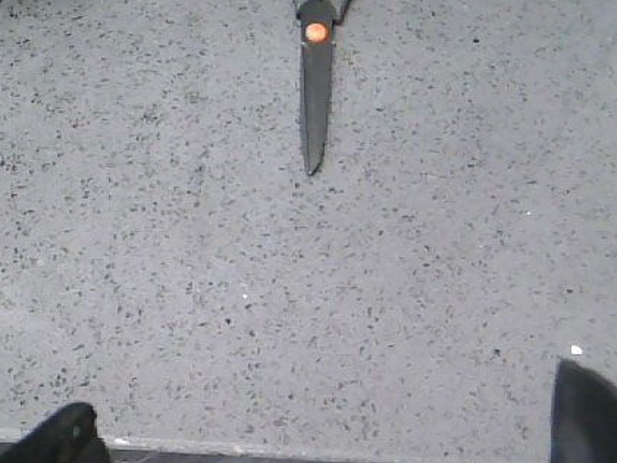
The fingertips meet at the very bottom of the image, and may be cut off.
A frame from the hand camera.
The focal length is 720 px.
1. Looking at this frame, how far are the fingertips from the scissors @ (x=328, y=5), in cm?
roughly 28.8 centimeters
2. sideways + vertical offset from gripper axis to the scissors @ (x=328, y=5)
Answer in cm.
0.1 centimeters left, 5.9 centimeters up
